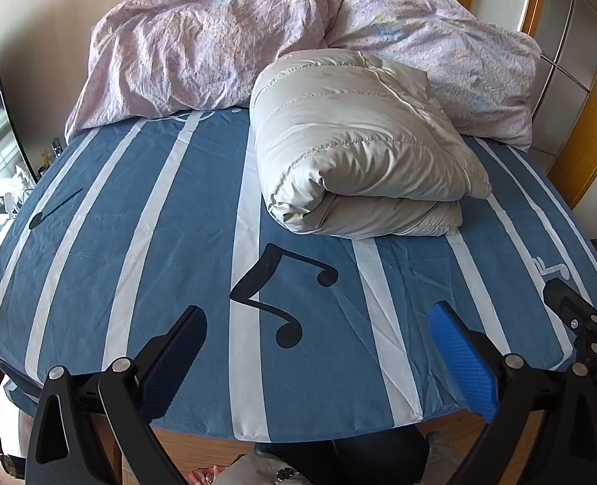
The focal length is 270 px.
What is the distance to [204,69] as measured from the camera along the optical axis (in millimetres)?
423

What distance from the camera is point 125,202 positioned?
328mm

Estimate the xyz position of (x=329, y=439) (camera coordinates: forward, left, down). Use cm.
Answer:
(18.3, -2.2, 16.5)

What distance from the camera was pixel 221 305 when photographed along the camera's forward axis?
252 mm

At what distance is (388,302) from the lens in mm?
263

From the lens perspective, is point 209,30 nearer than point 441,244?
No

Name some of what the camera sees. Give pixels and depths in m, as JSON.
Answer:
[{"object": "crumpled pink duvet", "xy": [204, 44], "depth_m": 0.404}, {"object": "blue striped bedsheet", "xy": [112, 260], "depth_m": 0.270}]

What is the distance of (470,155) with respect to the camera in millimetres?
274

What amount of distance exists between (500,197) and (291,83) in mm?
408

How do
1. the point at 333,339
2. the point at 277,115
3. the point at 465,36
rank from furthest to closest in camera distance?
the point at 465,36, the point at 277,115, the point at 333,339

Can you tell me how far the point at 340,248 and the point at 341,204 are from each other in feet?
0.207

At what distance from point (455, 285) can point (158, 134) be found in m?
0.548

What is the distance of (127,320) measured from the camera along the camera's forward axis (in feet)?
0.753

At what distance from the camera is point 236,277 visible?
272mm

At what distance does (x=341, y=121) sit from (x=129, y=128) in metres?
0.486

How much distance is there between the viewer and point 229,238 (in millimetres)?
303

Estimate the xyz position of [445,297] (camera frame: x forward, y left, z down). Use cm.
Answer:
(26.6, -16.2, 6.3)

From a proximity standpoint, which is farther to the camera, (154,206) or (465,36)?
(465,36)
